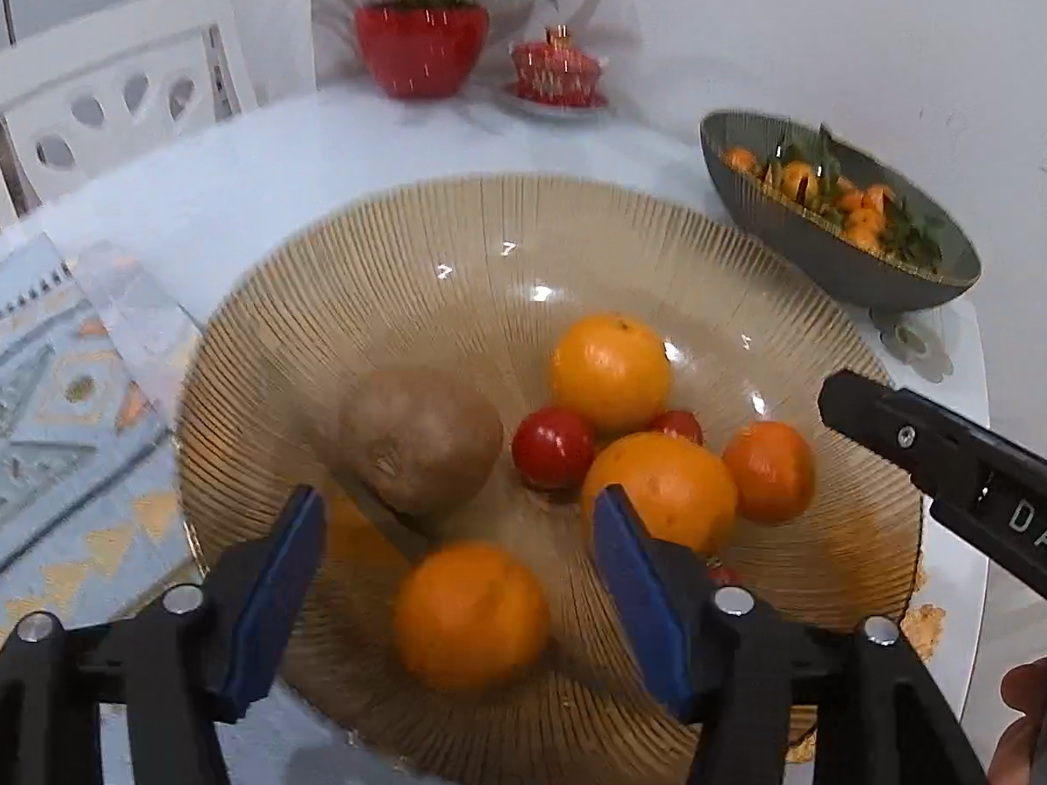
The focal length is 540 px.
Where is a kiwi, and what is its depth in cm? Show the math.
Pixel: (420, 452)
Edges: (352, 389), (482, 488)
Size in pixels = √((482 - 352)² + (488 - 389)²) = 163 px
Real size ≈ 5.9 cm
Depth = focal length · real size / size in pixels = 540 · 5.9 / 163 = 19.5 cm
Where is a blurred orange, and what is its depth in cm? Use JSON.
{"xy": [471, 612], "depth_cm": 13.5}
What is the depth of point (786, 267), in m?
0.226
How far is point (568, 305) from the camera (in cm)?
27.6
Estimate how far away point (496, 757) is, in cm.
10.6
